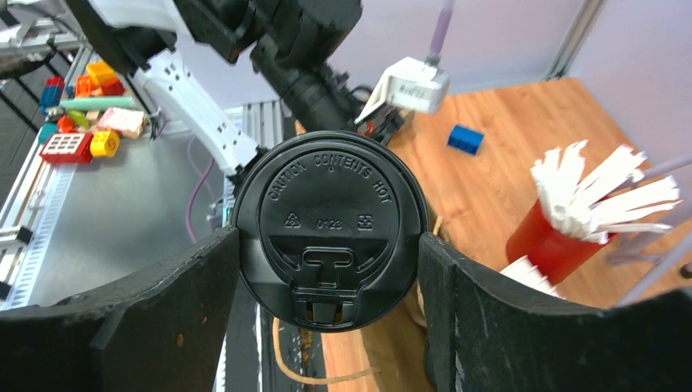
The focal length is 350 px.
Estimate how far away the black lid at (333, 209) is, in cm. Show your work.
Actual span ≈ 8.1 cm
Edge pixels: (303, 326), (353, 134)
Span in pixels = sqrt((353 - 303)^2 + (326 - 134)^2) = 198 px
Distance from the camera = focal length * actual span / span in pixels = 350 * 8.1 / 198 = 14.3 cm
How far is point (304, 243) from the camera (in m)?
0.144
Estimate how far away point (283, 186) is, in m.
0.144
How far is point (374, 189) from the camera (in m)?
0.143
